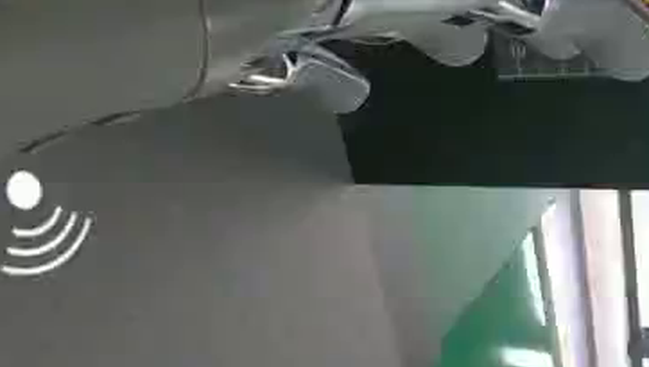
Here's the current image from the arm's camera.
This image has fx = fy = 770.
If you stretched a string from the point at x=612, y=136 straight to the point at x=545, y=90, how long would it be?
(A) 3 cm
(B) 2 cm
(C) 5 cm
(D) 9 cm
A
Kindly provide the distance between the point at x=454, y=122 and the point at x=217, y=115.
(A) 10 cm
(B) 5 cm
A
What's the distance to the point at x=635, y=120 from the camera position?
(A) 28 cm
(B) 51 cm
A
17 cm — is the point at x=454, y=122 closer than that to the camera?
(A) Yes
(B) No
B
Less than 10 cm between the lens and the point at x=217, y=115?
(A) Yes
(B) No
B
